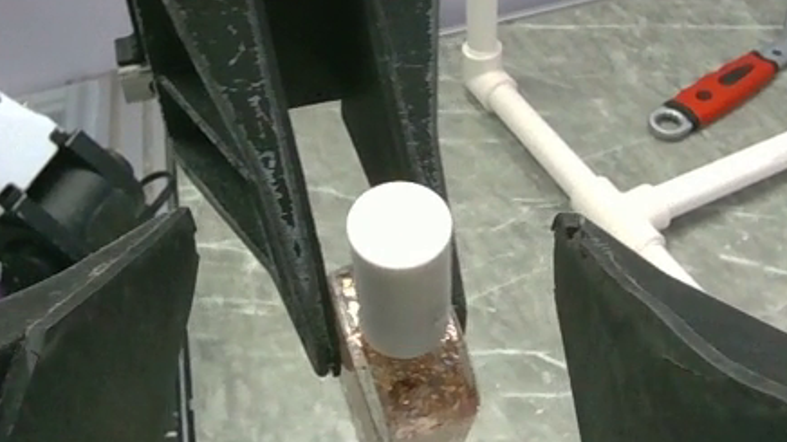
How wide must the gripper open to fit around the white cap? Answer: Roughly 14mm
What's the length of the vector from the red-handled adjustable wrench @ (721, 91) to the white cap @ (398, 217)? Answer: Roughly 588mm
